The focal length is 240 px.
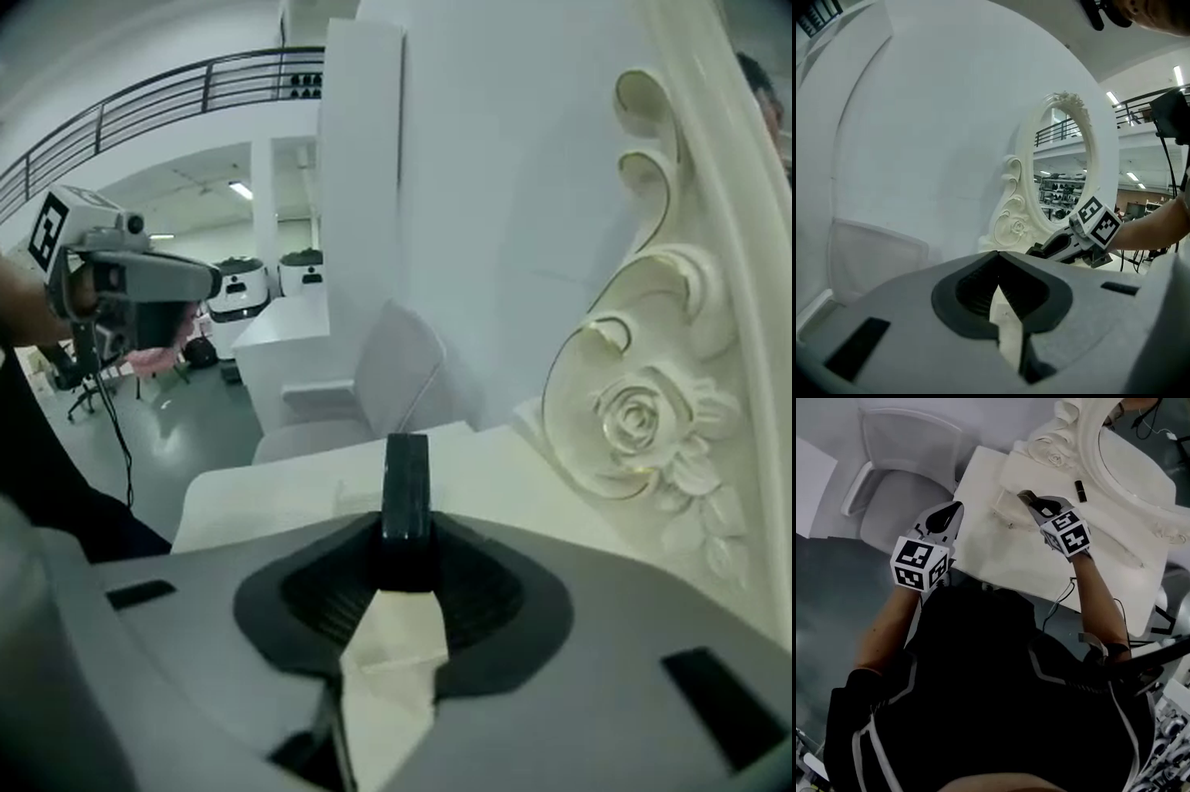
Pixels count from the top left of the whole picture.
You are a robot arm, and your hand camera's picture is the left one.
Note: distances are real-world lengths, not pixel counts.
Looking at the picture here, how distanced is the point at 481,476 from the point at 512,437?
62mm

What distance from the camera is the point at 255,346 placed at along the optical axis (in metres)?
0.783

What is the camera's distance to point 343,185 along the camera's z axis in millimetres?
613

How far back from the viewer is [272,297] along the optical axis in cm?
211.8

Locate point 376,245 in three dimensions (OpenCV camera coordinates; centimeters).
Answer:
(-7.0, -49.7, 73.6)

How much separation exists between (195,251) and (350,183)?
3.899 metres

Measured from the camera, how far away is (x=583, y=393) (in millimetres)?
164

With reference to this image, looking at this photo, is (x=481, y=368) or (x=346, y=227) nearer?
(x=481, y=368)

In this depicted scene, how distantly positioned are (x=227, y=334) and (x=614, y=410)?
233.2cm

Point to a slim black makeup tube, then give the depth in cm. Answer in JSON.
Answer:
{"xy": [404, 486], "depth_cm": 10.2}

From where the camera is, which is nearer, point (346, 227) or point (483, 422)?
point (483, 422)

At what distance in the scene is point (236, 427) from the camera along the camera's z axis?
1.524 metres

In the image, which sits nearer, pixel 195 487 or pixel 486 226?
pixel 195 487

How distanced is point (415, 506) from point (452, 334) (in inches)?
18.05

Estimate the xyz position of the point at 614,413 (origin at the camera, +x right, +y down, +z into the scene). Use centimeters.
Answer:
(14.7, 1.2, 13.1)

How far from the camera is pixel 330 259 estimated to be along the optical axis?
0.721 meters

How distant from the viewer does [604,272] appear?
179 millimetres

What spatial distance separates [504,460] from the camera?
0.235 meters
